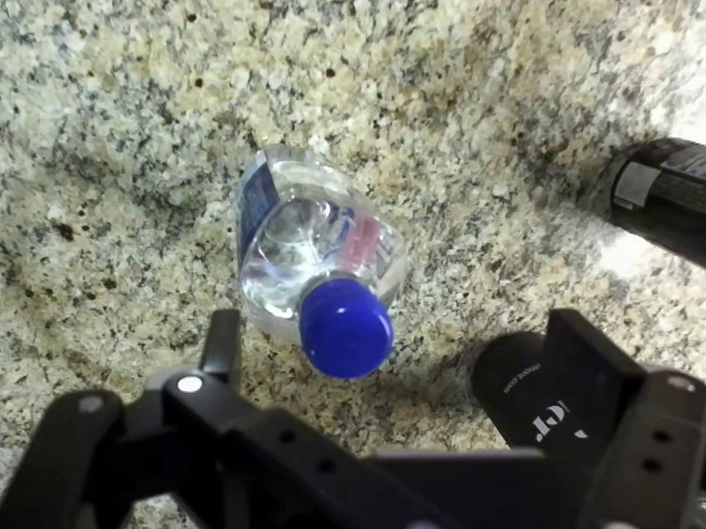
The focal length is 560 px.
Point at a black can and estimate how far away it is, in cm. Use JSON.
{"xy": [694, 199], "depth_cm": 29.8}
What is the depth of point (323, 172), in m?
0.282
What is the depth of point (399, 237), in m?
0.229
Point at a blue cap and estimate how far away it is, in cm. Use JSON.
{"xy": [343, 318], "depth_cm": 18.1}
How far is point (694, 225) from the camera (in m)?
0.298
